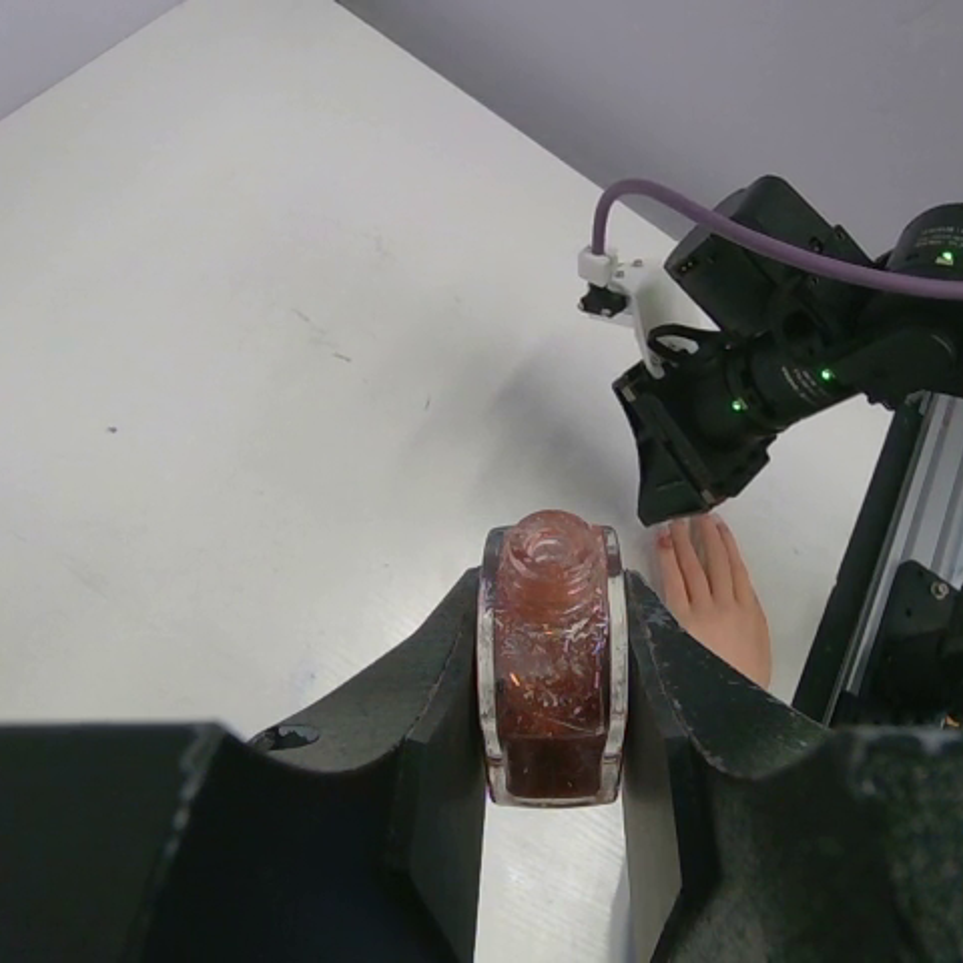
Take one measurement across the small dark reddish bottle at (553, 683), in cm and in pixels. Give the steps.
Actual span ≈ 4.7 cm
Endpoints: (553, 510), (553, 807)
Span in the image = 807 - 510 = 297 px
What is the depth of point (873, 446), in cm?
70.2
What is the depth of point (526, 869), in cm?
48.0
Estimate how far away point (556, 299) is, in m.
0.641
